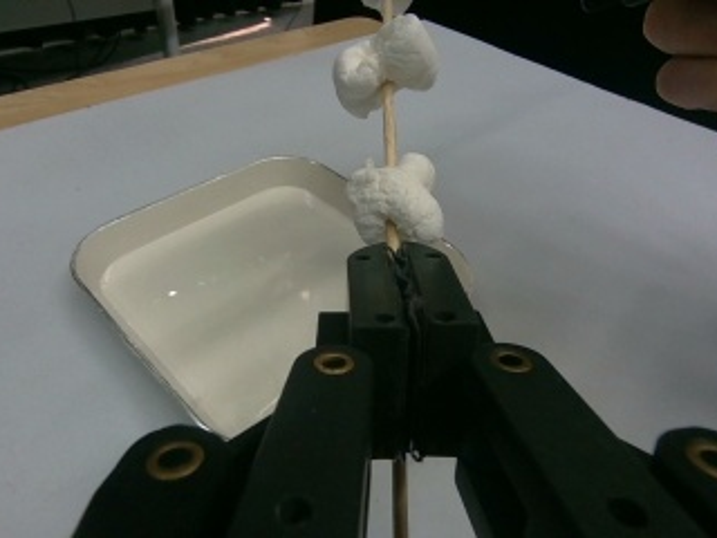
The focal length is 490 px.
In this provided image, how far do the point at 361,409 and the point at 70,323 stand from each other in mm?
202

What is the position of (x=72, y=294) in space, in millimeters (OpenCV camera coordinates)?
(-137, 12, 228)

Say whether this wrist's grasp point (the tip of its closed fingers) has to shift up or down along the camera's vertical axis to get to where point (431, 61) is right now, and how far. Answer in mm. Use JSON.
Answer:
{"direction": "up", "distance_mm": 56}

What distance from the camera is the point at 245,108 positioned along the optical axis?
1.228 feet

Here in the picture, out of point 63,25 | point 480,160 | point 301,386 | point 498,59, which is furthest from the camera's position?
point 63,25

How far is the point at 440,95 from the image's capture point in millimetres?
426

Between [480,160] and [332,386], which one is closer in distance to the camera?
[332,386]

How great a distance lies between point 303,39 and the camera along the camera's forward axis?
51.7 cm

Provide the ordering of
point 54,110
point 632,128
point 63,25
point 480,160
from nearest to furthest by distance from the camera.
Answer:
point 480,160
point 54,110
point 632,128
point 63,25

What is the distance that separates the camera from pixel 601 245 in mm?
298

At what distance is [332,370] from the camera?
7.1 centimetres

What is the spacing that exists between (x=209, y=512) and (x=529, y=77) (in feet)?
1.674

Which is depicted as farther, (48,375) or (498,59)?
(498,59)

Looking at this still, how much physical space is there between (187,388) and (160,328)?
0.036 metres

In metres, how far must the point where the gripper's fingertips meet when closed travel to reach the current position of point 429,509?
0.102

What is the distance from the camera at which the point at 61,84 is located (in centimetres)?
41.6

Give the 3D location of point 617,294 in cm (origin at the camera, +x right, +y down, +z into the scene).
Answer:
(14.1, 1.4, 26.8)

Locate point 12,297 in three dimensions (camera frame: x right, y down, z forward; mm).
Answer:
(-162, 13, 223)

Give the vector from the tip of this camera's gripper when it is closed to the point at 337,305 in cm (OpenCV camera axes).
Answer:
(-1.7, 1.0, 12.4)

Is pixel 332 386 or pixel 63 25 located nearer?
pixel 332 386

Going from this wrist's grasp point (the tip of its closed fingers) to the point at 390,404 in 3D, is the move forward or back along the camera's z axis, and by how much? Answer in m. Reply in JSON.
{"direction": "back", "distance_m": 0.034}

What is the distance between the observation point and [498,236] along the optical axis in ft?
0.963

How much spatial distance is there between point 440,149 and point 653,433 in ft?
0.750

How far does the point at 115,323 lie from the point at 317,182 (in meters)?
0.145

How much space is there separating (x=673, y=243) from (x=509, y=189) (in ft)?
0.345

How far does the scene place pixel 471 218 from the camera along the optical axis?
30.4 centimetres

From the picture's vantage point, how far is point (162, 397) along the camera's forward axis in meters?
0.195
